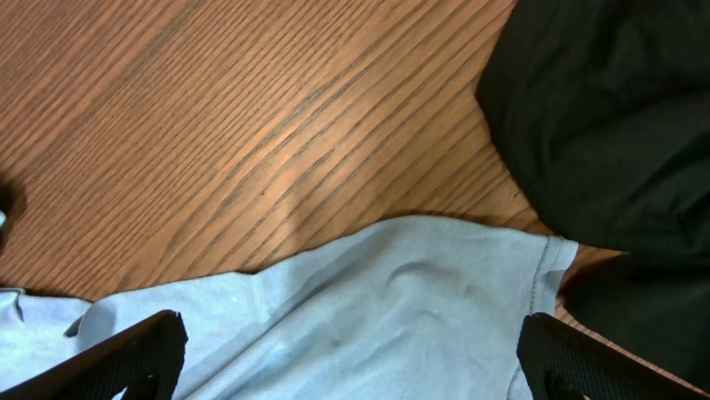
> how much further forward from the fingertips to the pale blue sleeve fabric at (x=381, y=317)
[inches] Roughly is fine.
4
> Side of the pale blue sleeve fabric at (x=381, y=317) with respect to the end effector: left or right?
right
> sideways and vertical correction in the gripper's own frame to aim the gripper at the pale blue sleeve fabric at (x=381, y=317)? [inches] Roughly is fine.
right by 1; down by 3
